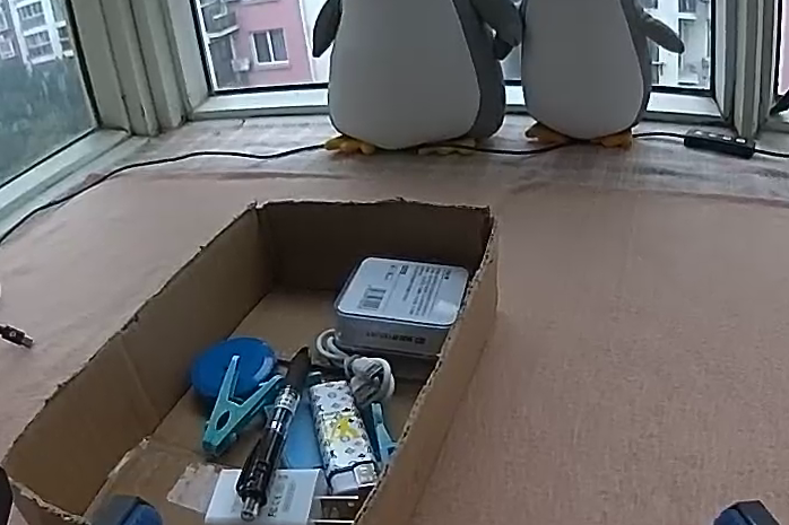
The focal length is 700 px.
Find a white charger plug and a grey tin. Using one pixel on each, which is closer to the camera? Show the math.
White charger plug: at (277, 506), depth ≈ 27.2 cm
Grey tin: at (402, 300), depth ≈ 38.0 cm
Depths: 27.2 < 38.0
Answer: white charger plug
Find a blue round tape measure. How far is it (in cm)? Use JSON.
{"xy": [207, 370], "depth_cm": 37.6}
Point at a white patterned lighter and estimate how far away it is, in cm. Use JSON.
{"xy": [343, 427], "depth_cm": 32.6}
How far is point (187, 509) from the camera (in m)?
0.306
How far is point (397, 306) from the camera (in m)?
0.375
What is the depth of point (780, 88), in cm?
64.3
